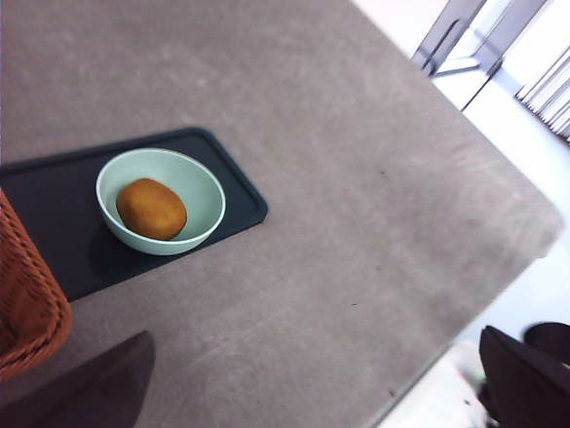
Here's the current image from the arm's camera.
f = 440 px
In the photo, the bowl @ <173, 170> appears, relative to the dark tray @ <51, 190>, more to the right.
The way the wicker basket @ <35, 316> must go, vertically in the frame, to land at the dark tray @ <51, 190> is up.
The correct sideways move for the gripper to avoid the wicker basket @ <35, 316> is to the right.
Considering only the image's vertical axis, the way the bowl @ <173, 170> lies from the wicker basket @ <35, 316> is up.
